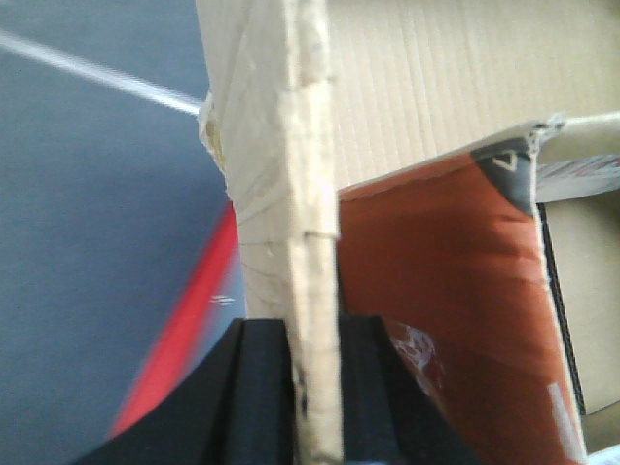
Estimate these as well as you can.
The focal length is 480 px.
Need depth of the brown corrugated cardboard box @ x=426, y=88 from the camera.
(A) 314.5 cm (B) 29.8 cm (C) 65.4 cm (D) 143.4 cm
B
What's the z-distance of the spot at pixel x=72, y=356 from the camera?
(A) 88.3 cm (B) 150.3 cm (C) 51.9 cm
C
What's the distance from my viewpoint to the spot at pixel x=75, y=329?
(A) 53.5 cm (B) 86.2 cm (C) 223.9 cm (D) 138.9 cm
A
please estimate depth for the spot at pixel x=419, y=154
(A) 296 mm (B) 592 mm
A
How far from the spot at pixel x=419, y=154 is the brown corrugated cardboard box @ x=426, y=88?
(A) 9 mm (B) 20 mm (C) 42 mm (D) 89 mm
C
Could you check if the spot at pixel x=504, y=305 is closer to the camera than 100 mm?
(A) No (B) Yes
A
